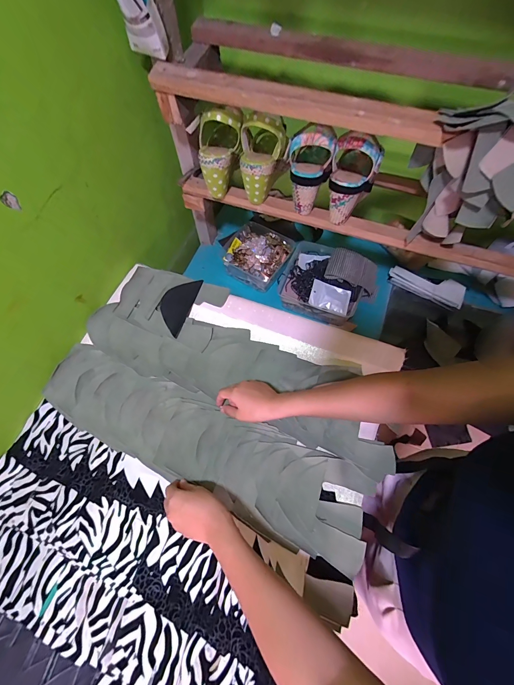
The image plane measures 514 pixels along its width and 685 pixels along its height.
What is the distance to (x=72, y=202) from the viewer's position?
514mm

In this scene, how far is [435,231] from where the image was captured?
543 mm

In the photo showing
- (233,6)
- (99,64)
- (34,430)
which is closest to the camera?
(99,64)

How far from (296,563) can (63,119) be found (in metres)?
0.750

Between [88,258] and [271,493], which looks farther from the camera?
[88,258]

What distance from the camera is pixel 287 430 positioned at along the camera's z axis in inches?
21.38

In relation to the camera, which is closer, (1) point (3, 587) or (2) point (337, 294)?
(1) point (3, 587)

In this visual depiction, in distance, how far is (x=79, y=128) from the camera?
0.487m

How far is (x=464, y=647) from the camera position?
10.39 inches

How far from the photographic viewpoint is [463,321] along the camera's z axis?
77.9 cm

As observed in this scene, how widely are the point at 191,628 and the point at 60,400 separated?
1.415 ft

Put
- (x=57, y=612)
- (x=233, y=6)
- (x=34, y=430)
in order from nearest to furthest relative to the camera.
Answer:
(x=57, y=612), (x=34, y=430), (x=233, y=6)

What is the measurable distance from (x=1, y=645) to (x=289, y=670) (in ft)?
1.397

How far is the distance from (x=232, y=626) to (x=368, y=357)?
48.6cm

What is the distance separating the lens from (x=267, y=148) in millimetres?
698

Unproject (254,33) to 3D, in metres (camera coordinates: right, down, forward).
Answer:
(-0.004, -0.536, 0.539)

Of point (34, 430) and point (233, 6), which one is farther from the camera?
point (233, 6)

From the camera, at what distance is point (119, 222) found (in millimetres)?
632

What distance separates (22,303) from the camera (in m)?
0.483

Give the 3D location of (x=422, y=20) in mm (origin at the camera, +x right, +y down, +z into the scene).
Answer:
(297, -575, 557)

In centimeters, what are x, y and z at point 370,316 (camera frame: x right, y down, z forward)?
(29.8, -6.6, 78.8)

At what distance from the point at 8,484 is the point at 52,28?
68.1 centimetres

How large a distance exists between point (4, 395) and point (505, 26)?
108.7 centimetres
